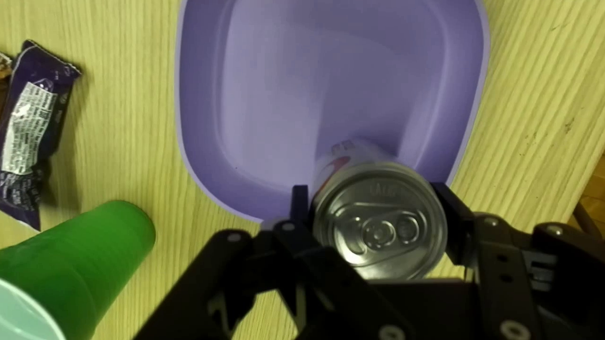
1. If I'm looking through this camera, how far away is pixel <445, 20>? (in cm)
21.3
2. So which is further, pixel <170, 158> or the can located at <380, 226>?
pixel <170, 158>
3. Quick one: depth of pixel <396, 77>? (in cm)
22.9
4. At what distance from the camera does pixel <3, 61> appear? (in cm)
25.8
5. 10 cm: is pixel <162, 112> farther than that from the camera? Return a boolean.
true
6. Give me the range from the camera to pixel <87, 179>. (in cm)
28.9
